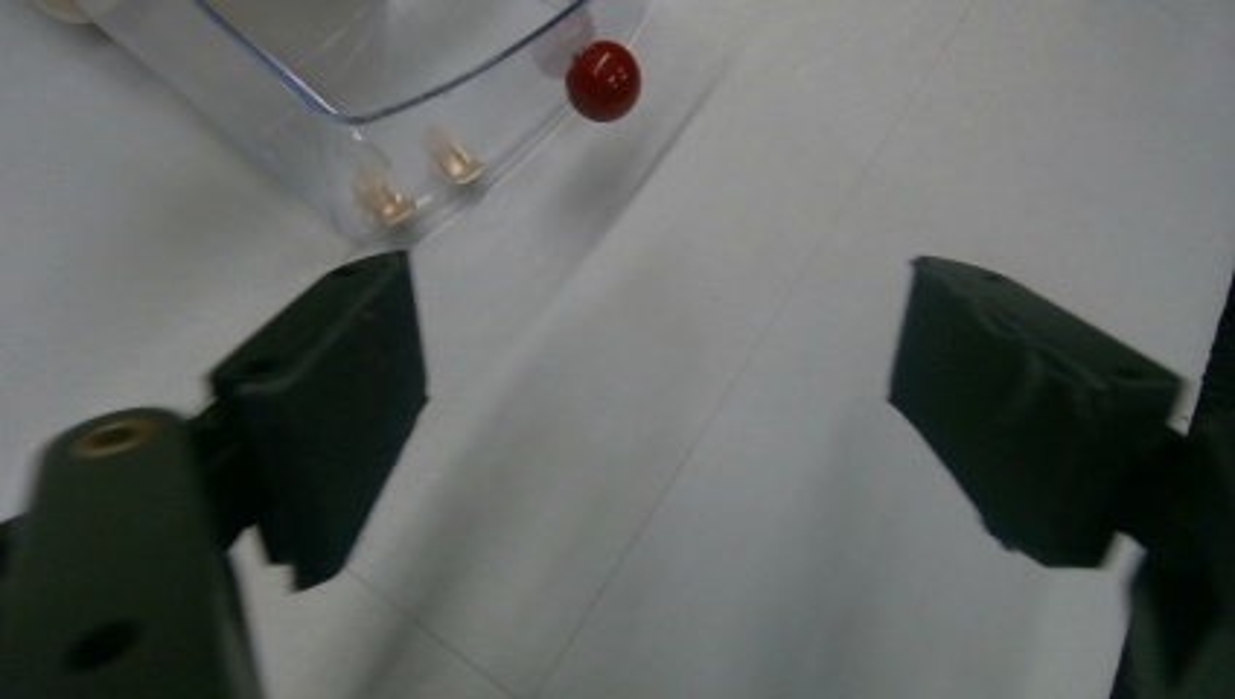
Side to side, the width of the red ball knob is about 16 mm.
